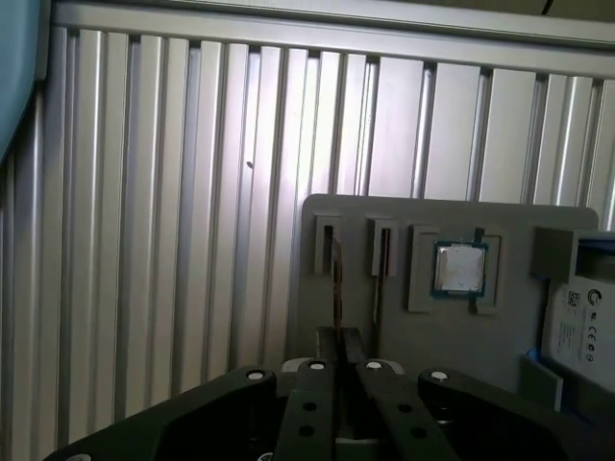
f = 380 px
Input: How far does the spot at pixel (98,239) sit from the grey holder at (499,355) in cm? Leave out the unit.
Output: 29
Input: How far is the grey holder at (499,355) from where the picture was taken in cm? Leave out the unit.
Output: 27
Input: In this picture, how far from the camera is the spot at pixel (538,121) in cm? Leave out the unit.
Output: 26
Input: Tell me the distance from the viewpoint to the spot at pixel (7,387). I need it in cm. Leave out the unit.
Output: 27
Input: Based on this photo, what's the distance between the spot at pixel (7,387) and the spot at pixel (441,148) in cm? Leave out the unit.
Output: 35
